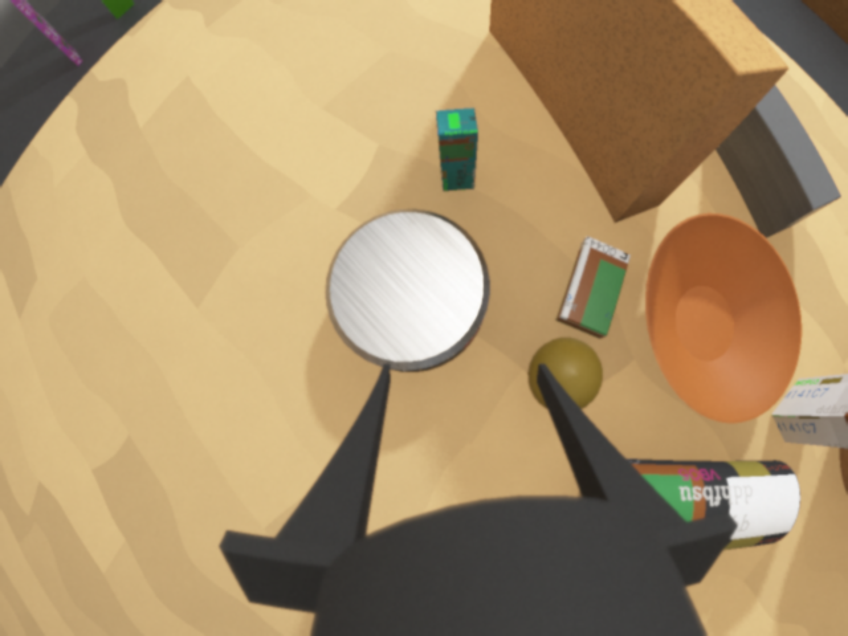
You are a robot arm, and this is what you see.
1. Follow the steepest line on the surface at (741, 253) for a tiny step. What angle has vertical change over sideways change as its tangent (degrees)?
42
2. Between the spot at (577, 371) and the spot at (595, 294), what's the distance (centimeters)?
5.5
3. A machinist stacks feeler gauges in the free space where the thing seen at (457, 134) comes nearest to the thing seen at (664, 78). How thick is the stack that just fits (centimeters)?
6.9
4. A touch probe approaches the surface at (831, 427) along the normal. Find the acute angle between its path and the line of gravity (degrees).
90
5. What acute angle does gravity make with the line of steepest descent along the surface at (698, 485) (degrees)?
51
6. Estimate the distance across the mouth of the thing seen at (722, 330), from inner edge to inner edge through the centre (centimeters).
11.9
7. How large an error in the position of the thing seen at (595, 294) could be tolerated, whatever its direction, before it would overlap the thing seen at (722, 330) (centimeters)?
1.8
